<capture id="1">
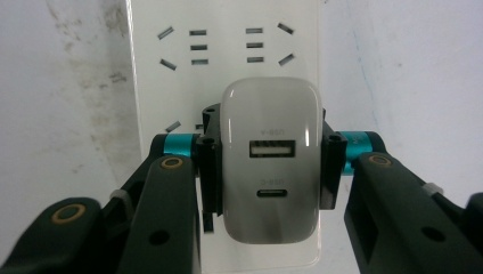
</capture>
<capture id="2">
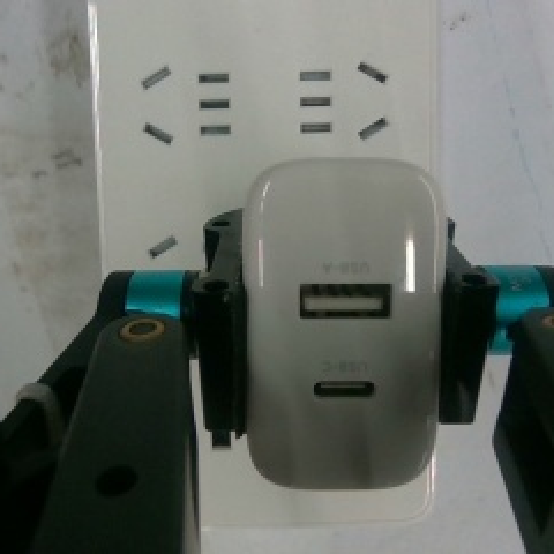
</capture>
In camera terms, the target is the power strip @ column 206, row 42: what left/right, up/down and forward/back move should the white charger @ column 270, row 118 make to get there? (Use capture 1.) left by 2.5 cm / up by 3.5 cm / forward by 2.5 cm
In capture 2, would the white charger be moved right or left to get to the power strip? left
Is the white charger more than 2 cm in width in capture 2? yes
